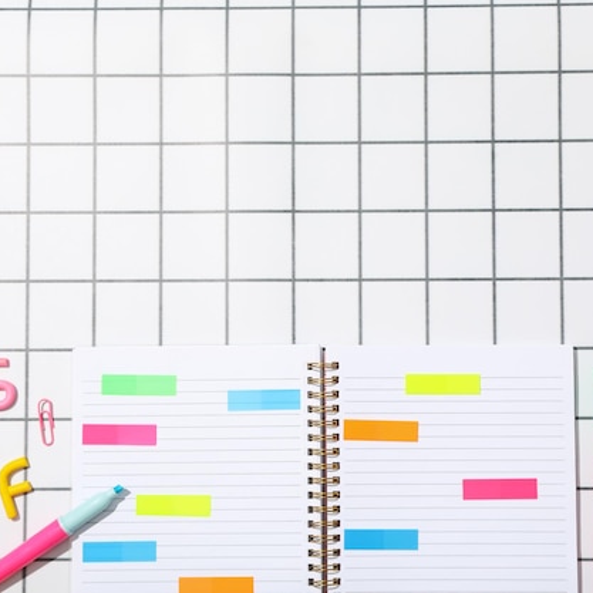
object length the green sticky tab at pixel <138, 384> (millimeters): 44
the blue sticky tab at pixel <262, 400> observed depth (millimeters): 814
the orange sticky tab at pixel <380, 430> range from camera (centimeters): 81.2
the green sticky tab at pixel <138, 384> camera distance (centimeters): 81.4
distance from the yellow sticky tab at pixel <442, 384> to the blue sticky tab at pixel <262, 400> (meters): 0.107
